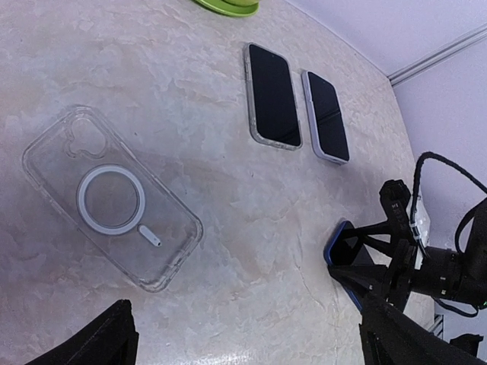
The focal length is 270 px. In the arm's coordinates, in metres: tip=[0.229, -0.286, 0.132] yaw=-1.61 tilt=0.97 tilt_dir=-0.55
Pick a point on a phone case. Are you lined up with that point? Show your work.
Phone case: at (81, 142)
Spot straight below the gripper: (153, 293)
Offset right in the image ≈ -0.072 m
Offset up in the image ≈ 0.113 m
Image right, in the arm's axes = (cos(yaw), sin(yaw)) = (cos(-1.61), sin(-1.61)) = (-0.039, -0.999)
Image up, in the arm's axes = (-sin(yaw), cos(yaw)) = (0.999, -0.039)
Move = offset right · image right + offset up · image up = -0.072 · (-0.039, -0.999) + 0.113 · (0.999, -0.039) = (0.116, 0.068) m
Goal = tip + move = (0.229, -0.286) + (0.116, 0.068) = (0.345, -0.218) m
Length of the move = √(0.116² + 0.068²) = 0.134 m
Lined up (within 0.02 m)? 0.134 ≥ 0.02, so no
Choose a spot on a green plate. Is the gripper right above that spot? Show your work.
Green plate: at (251, 9)
Spot straight below the gripper: (153, 293)
Offset right in the image ≈ 0.093 m
Offset up in the image ≈ 0.386 m
Image right, in the arm's axes = (cos(yaw), sin(yaw)) = (cos(-1.61), sin(-1.61)) = (-0.039, -0.999)
Image up, in the arm's axes = (-sin(yaw), cos(yaw)) = (0.999, -0.039)
Move = offset right · image right + offset up · image up = 0.093 · (-0.039, -0.999) + 0.386 · (0.999, -0.039) = (0.382, -0.108) m
Goal = tip + move = (0.229, -0.286) + (0.382, -0.108) = (0.611, -0.394) m
Length of the move = √(0.382² + (-0.108)²) = 0.397 m
Lined up (within 0.02 m)? 0.397 ≥ 0.02, so no
